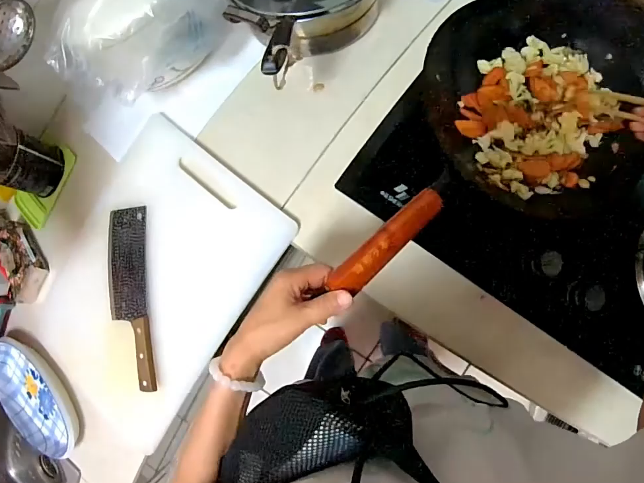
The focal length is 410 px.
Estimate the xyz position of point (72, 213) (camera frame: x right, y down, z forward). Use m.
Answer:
(-0.472, -0.050, 0.649)

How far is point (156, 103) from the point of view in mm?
638

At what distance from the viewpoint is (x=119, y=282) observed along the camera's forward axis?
0.60 m

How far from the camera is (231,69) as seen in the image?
2.045ft

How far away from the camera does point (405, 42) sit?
0.59 m

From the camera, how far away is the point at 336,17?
57.8 centimetres

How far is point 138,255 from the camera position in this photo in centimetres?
60.9

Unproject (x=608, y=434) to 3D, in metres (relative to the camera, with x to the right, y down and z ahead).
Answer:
(0.451, 0.325, 0.484)

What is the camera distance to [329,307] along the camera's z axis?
37.3 cm

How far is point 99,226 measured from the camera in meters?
0.63

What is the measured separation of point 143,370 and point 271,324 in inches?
13.42

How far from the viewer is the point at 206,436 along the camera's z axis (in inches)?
13.92

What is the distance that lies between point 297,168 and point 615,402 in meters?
0.64

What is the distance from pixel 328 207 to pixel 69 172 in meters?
0.51

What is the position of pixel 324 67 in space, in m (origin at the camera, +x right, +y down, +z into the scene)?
(-0.005, -0.285, 0.629)
